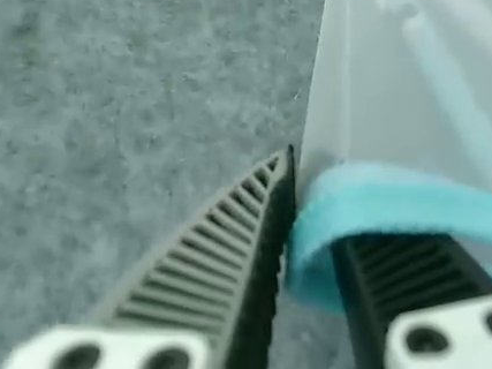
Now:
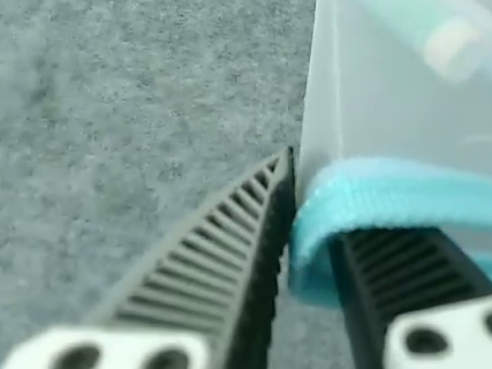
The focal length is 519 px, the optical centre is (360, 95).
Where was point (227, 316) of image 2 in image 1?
on the gripper
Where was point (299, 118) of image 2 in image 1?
[288, 115]
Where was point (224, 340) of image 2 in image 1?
on the gripper
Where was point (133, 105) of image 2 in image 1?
[119, 64]
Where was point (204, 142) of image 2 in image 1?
[186, 119]
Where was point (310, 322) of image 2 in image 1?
hidden
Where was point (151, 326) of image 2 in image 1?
on the gripper
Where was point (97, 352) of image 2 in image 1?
on the gripper
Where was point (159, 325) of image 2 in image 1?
on the gripper
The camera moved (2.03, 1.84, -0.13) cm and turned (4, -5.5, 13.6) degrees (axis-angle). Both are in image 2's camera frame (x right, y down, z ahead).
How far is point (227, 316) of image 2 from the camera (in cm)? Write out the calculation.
Match in image 1: it moves with the camera, so can't triangulate
Depth ≈ 7.9 cm
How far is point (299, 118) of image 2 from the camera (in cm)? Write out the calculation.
Match in image 1: (288, 115)
Lens distortion: small
With the camera's turn undone = (288, 115) rotated by (-4, 5.5, -13.6) degrees = (349, 161)
Shift in x = 349 - 299 = 50 px
Pixels from centre = 349 - 360 = -11 px
Depth = (focal length * move right - pixels from centre * move ahead) / shift = (519 * 2.03 - (-11) * (-0.13)) / 50 = (1053.57 - 1.43) / 50 = 1052.14 / 50 = 21.0 cm
